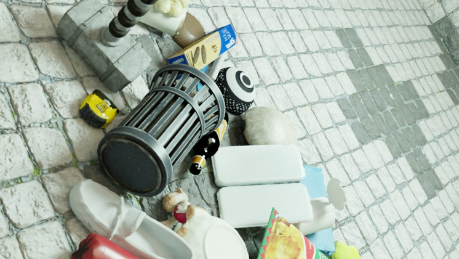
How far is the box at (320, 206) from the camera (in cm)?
124.3
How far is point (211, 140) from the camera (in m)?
1.168
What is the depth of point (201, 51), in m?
1.293
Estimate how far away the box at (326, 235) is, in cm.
135.7
